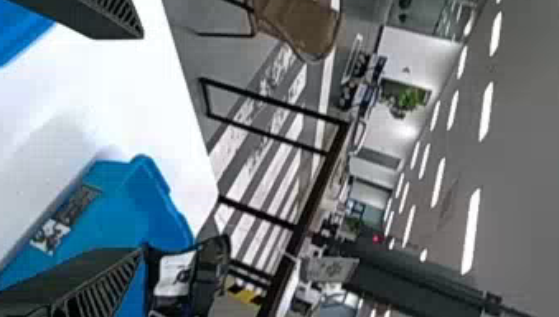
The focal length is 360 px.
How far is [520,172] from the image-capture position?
13.410ft

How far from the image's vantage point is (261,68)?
309.5 cm

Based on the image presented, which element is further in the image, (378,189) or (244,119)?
(378,189)

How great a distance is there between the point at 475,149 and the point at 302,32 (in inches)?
203.73

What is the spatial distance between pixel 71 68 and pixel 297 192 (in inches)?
254.81

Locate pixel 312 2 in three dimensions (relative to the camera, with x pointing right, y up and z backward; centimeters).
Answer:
(17.3, 82.1, -184.3)

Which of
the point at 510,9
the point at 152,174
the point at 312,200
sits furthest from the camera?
the point at 510,9

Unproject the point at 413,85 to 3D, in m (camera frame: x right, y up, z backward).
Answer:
(3.579, 1.978, -9.536)

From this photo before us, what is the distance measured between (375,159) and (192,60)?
28.752ft

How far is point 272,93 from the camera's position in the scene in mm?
3621

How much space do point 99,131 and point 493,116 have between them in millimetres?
6400

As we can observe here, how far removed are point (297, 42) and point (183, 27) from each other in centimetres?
62.6

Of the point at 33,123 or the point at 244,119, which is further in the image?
the point at 244,119

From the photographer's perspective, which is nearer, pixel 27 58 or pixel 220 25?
pixel 27 58

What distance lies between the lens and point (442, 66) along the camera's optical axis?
932.5 centimetres

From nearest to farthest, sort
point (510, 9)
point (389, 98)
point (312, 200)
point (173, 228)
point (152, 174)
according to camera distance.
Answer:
1. point (152, 174)
2. point (173, 228)
3. point (312, 200)
4. point (510, 9)
5. point (389, 98)

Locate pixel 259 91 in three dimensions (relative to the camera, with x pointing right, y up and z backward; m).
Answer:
(-0.182, 0.614, -3.248)

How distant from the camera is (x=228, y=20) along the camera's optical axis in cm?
230.6

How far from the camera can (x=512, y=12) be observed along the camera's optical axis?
651.0cm

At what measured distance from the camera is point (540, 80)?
14.347ft

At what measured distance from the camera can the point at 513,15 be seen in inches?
251.33

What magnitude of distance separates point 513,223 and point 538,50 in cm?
251.6

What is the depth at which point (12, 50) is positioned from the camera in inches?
10.25
